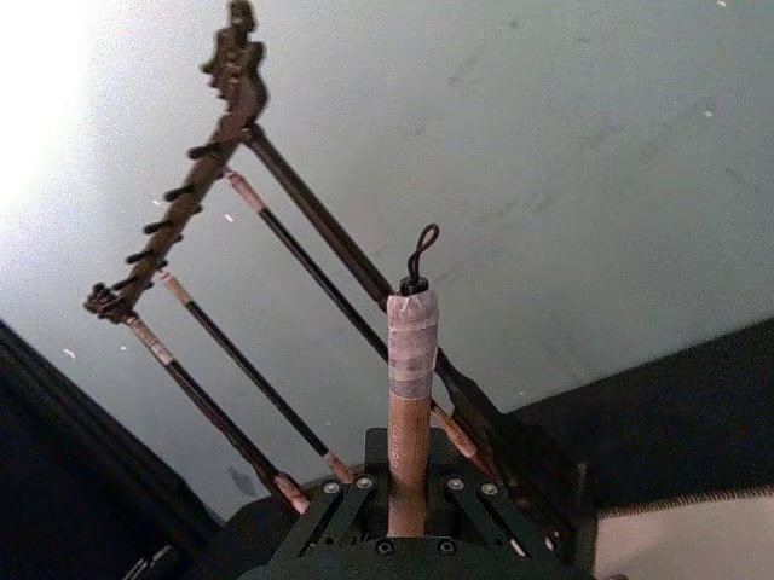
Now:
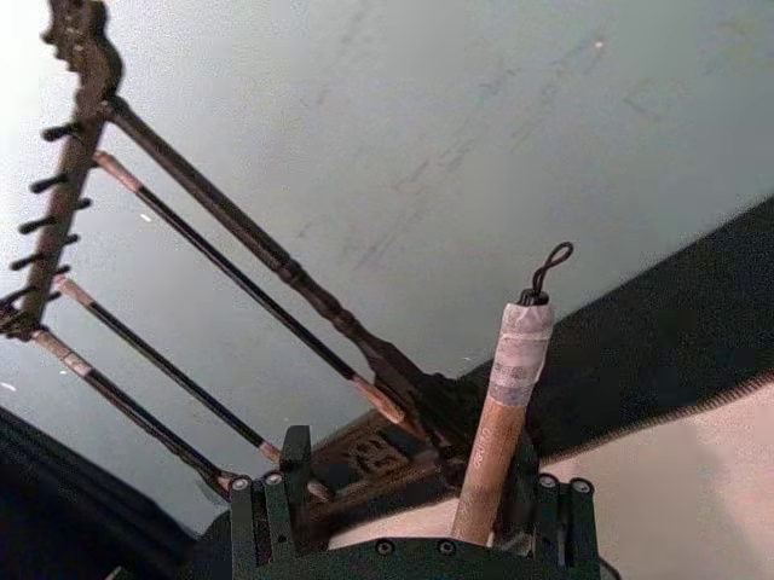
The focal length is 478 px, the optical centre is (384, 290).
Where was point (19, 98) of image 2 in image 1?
[134, 97]
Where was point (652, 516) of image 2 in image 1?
out of view
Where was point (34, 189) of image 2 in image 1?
[167, 197]
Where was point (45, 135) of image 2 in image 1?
[190, 154]
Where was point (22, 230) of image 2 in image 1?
[146, 230]
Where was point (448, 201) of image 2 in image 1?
[528, 241]
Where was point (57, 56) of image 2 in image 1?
[211, 84]
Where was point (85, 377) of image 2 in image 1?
[167, 366]
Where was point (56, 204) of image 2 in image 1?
[178, 210]
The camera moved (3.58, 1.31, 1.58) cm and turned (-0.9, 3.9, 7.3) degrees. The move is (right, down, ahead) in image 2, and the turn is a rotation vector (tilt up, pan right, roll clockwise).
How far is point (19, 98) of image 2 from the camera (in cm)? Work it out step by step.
Same point in image 1: (134, 97)
Lens distortion: small
Corrected for the turn = (134, 97) rotated by (0.9, -3.9, -7.3) degrees = (65, 117)
Parallax in x = 65 - 19 = 46 px
Pixels from centre = 65 - 384 = -319 px
Depth = (focal length * move right - pixels from centre * move ahead) / parallax = (478 * 3.58 - (-319) * 1.58) / 46 = (1711.24 - (-504.02)) / 46 = 2215.26 / 46 = 48.2 cm
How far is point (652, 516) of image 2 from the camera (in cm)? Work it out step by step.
Same point in image 1: out of view, so can't triangulate
Depth by eye ~ 22.4 cm
